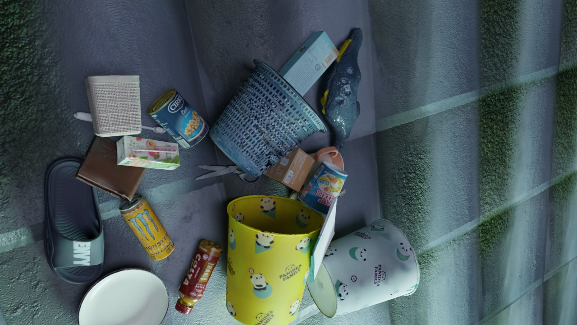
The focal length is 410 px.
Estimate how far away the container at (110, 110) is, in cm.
79.8
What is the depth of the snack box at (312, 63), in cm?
103.1
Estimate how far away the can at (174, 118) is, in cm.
88.2
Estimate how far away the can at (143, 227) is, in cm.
90.4
